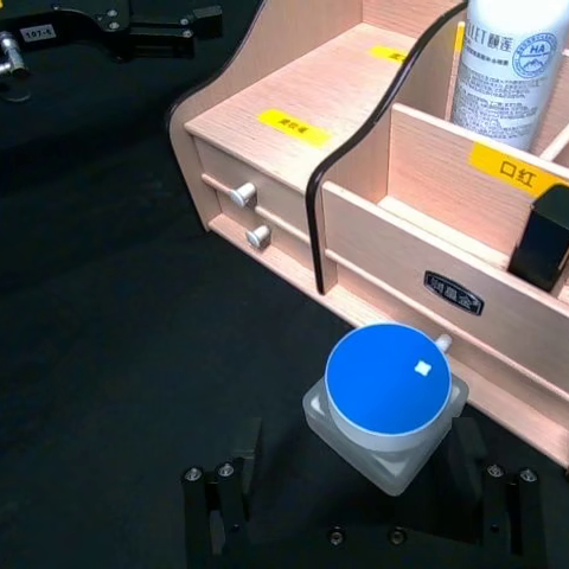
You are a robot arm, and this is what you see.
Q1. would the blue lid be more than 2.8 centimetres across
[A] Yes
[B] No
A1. A

